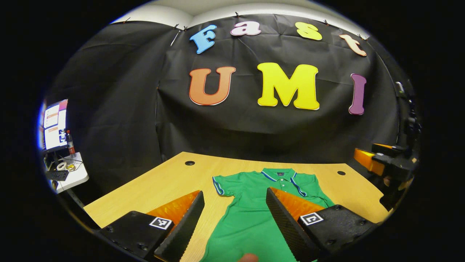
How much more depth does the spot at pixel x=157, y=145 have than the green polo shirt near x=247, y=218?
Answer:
around 21.9 inches
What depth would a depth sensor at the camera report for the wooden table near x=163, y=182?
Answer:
around 13.8 inches
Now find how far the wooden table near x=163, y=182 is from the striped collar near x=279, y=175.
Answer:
around 18.4 inches
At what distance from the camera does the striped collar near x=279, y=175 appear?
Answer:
around 17.0 inches
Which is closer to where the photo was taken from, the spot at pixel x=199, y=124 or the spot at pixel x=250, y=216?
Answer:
the spot at pixel x=250, y=216
